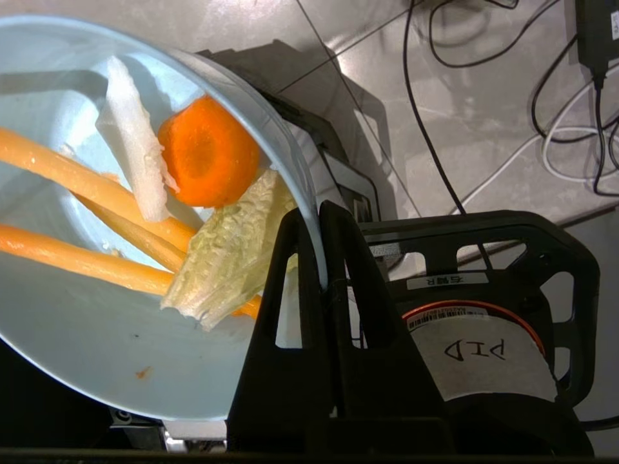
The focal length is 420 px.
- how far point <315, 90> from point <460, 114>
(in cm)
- Estimated: 27.3 centimeters.
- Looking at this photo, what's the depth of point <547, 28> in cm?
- Roughly 69.7 centimeters from the viewpoint.
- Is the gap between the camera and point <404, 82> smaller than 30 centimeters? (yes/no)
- no
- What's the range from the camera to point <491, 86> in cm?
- 75.6 centimeters or so.
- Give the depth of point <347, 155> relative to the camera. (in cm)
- Looks like 85.1 centimeters.
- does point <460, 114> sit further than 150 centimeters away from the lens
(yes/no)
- no
